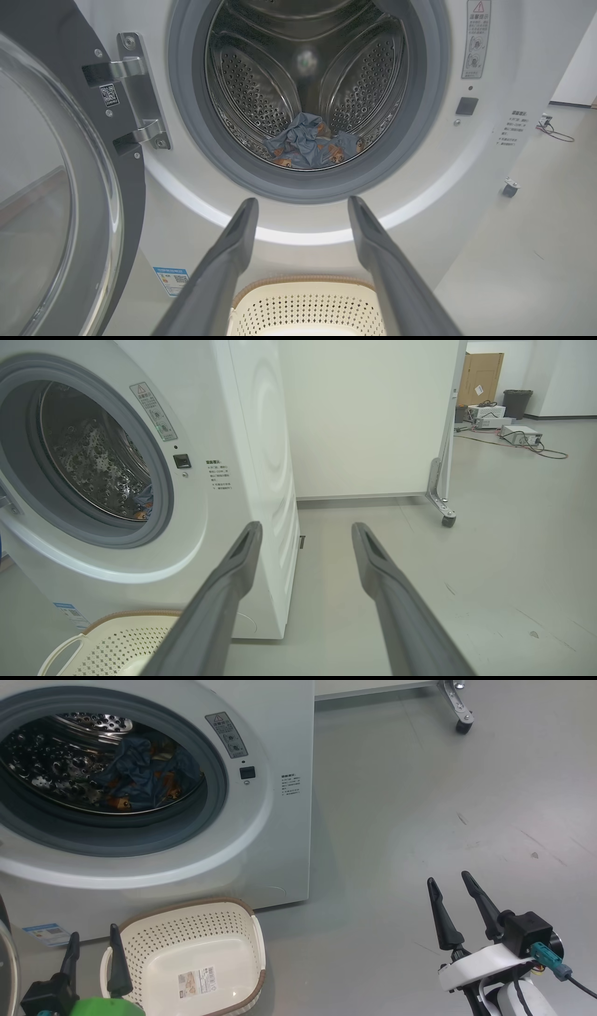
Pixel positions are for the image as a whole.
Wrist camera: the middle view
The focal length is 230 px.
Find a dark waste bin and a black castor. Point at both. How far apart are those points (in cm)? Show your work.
Dark waste bin: pixel (517, 402), depth ≈ 217.2 cm
Black castor: pixel (447, 519), depth ≈ 87.1 cm
Difference in the image plane ≈ 194.2 cm
Depth difference = 217.2 - 87.1 = 130.1 cm
Straight-line distance = √(difference in the image plane² + depth difference²) = √(194.2² + 130.1²) = 233.8 cm
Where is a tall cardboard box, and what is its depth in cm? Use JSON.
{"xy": [481, 377], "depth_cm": 222.5}
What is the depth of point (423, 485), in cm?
97.6
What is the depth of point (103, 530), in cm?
44.4
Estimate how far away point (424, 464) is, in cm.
93.0
